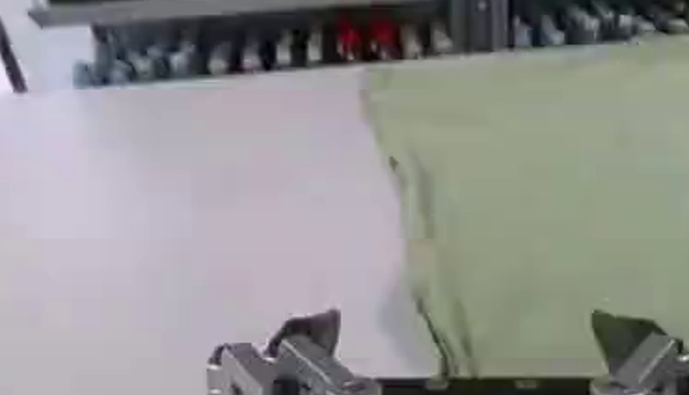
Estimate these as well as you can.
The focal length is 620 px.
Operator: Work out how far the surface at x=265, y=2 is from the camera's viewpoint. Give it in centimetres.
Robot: 129.5 cm
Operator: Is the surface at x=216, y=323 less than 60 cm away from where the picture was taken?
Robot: Yes
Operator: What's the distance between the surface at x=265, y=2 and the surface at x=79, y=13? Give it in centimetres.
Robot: 37.2 cm
